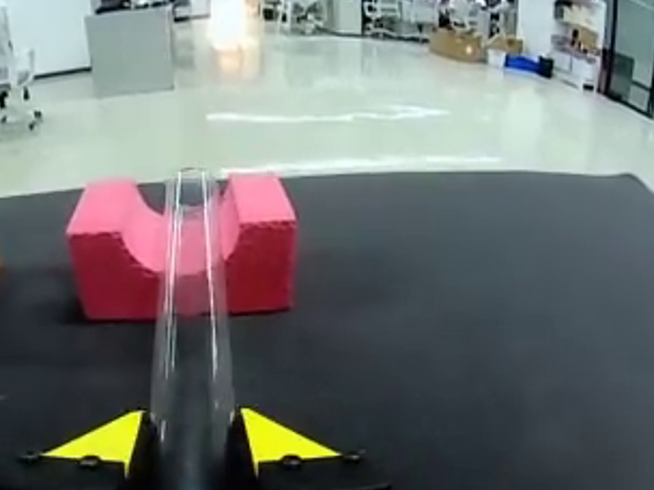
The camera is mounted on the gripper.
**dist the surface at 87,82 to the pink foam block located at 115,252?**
4.58 m

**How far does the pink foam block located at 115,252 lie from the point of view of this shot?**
0.14 m

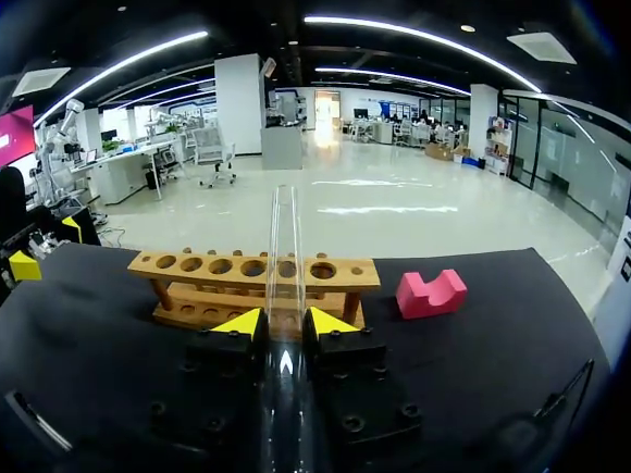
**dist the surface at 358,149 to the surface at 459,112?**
3.88 m

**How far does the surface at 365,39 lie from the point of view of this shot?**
3.42 m

